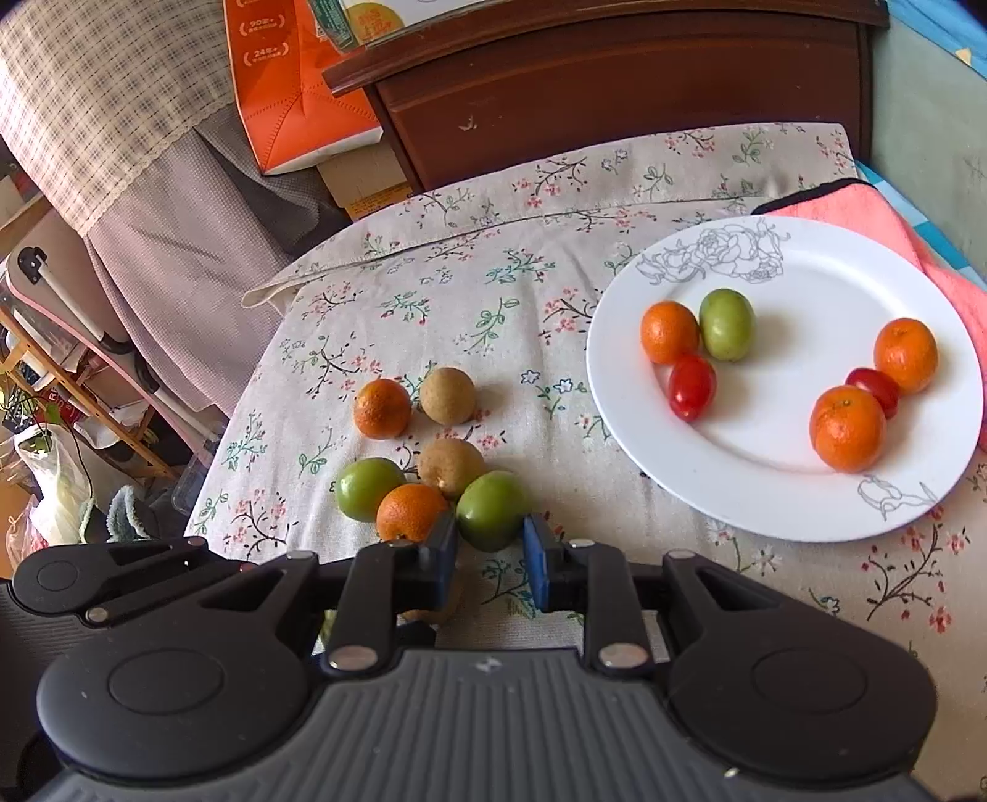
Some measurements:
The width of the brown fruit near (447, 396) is 2.7 centimetres.
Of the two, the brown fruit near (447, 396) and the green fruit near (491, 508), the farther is the brown fruit.
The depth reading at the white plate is 19.0 centimetres.
